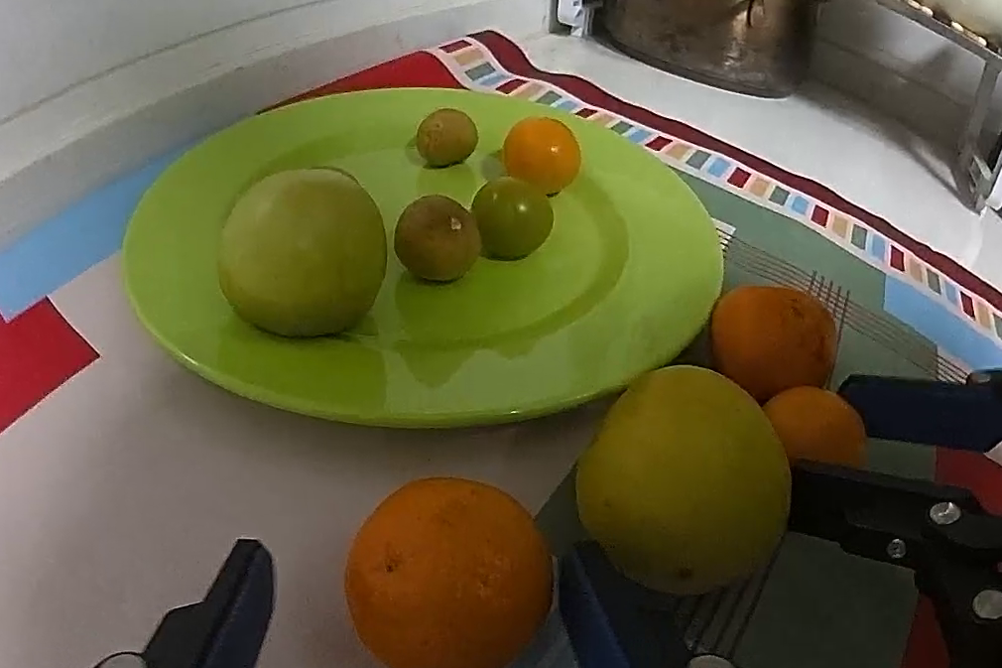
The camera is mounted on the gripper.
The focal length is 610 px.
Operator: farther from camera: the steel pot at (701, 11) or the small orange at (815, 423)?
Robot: the steel pot
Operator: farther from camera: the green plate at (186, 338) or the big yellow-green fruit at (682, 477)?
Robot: the green plate
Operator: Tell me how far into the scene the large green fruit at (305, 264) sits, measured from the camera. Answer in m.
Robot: ~0.155 metres
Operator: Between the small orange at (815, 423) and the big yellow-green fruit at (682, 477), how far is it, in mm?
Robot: ~60 millimetres
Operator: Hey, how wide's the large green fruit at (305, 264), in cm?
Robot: ~4.8 centimetres
